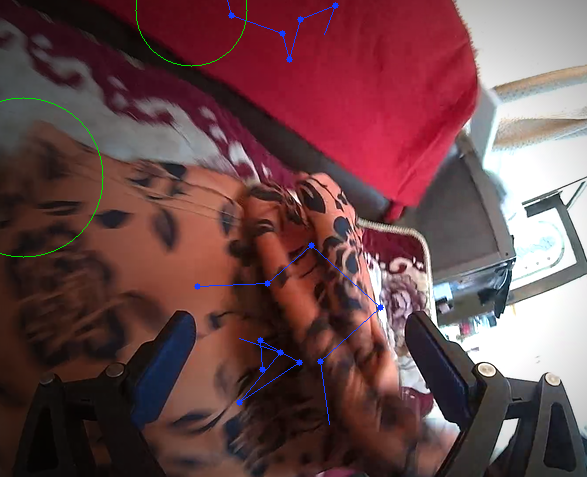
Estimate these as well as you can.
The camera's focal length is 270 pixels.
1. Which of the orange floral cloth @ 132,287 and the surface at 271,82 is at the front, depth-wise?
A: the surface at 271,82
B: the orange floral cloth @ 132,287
B: the orange floral cloth @ 132,287
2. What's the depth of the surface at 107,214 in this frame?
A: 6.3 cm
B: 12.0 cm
B: 12.0 cm
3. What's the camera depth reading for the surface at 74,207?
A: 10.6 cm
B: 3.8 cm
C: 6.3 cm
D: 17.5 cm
A: 10.6 cm
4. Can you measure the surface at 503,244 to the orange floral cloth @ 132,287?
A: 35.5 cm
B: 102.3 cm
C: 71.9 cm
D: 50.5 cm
B: 102.3 cm
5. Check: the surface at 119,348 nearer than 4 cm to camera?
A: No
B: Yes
A: No
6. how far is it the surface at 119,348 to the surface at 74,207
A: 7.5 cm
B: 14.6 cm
A: 7.5 cm
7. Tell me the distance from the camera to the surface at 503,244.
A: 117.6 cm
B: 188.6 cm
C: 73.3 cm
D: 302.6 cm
C: 73.3 cm
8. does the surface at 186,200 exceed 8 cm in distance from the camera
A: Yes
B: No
A: Yes
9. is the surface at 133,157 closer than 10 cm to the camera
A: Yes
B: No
B: No
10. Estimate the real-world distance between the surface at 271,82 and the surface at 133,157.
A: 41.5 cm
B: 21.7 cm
B: 21.7 cm
